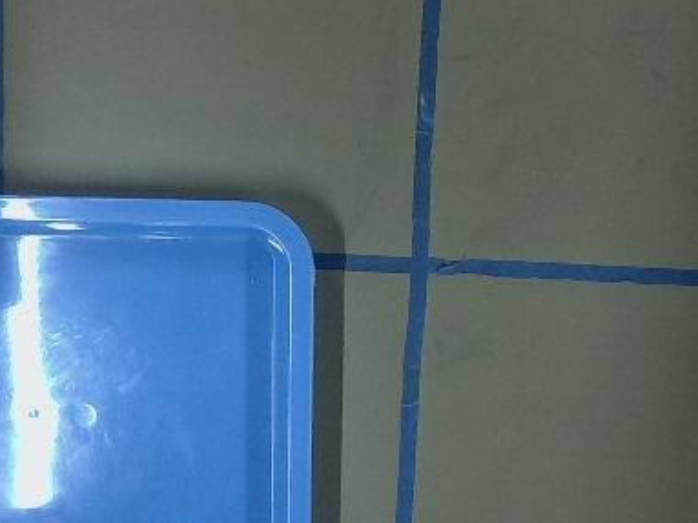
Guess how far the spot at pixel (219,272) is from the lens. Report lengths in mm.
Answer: 495 mm.
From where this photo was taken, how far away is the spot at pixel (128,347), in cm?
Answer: 50.5 cm.
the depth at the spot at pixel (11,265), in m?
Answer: 0.498 m.
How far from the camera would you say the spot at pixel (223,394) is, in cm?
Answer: 50.8 cm.
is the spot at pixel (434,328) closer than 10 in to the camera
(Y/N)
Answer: N.
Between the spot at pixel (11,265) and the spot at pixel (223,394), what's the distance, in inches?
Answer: 5.6 in.
